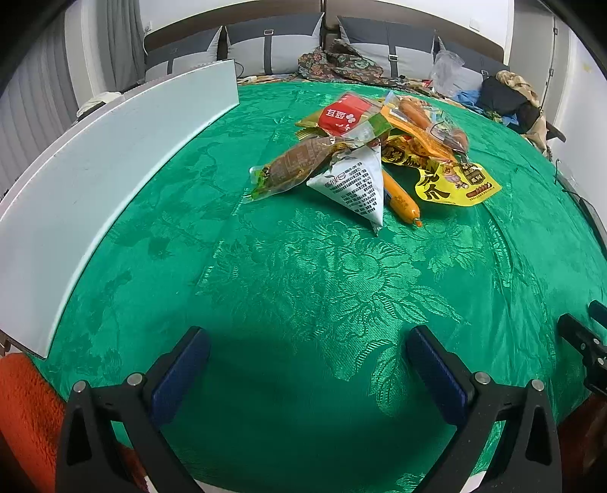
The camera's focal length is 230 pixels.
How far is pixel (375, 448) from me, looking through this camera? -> 3.1 in
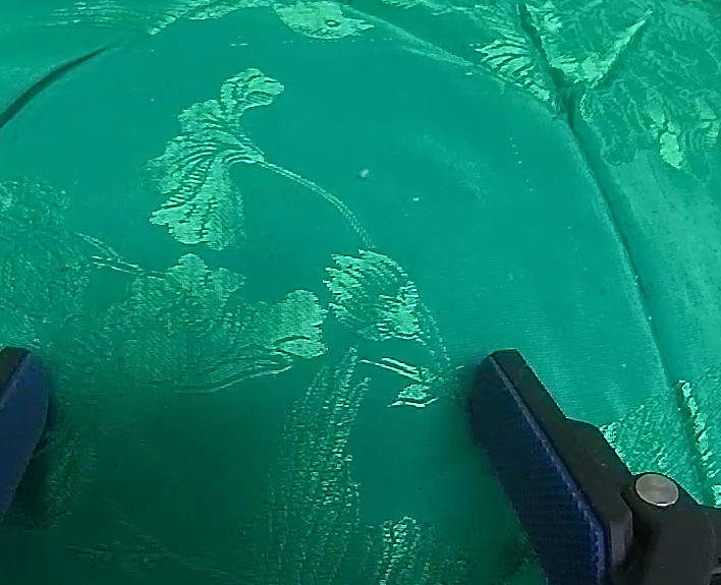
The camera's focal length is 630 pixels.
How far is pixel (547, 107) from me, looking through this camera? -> 6.8 in
